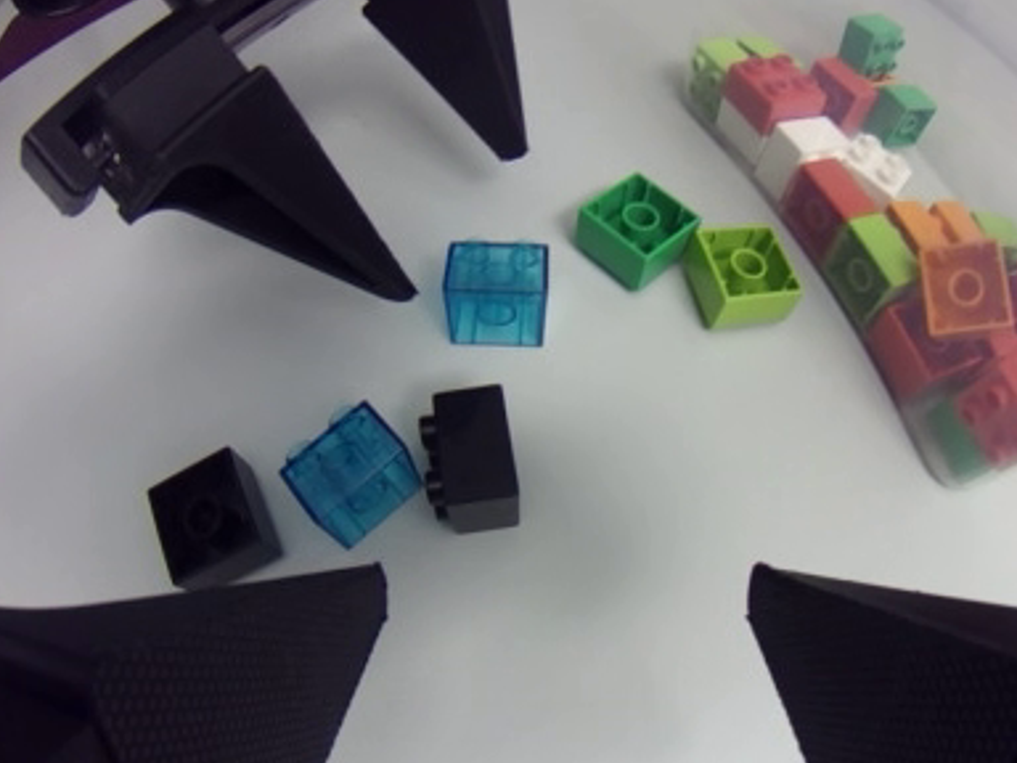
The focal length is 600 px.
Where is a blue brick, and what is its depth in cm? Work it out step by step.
Position in the image: (499, 292)
Opposite edges: (443, 294), (546, 294)
Size in the image = 546 - 443 = 103 px
Actual size ~ 3.1 cm
Depth = focal length * actual size / size in the image = 600 * 3.1 / 103 = 18.1 cm
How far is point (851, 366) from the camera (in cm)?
21.3
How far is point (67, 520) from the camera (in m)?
0.159
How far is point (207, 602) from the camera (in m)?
0.061
